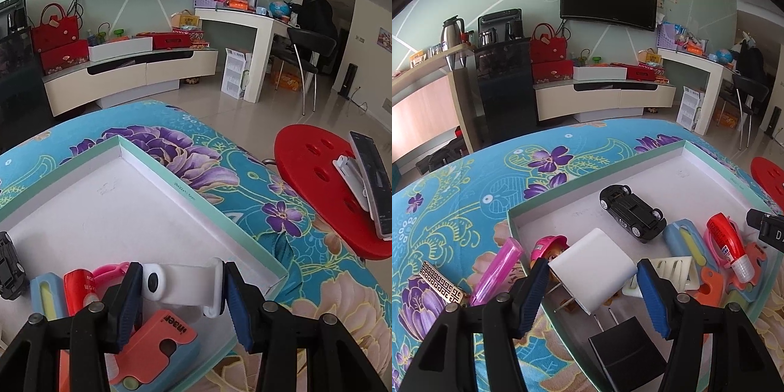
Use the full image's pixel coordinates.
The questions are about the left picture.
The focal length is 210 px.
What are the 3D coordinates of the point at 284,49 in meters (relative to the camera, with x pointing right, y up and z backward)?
(1.288, 2.092, -2.240)

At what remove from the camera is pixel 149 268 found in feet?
0.32

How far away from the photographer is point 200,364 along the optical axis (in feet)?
0.36

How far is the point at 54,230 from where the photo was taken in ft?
0.57

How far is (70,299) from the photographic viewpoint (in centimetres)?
10.4

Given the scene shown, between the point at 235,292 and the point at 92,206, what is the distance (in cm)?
17.2

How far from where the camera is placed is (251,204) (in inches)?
8.44

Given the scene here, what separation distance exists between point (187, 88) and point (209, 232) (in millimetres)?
1662

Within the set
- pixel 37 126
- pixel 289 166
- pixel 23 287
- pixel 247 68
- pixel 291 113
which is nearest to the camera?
pixel 23 287

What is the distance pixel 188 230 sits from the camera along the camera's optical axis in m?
0.19

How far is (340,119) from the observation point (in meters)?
1.82

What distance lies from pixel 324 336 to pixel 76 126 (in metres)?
0.38

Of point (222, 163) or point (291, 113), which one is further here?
point (291, 113)

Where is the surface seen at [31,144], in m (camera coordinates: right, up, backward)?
(-0.266, 0.093, -0.259)

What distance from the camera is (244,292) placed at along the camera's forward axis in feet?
0.27

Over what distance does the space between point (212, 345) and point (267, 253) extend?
0.266ft

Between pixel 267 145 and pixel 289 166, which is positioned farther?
pixel 267 145
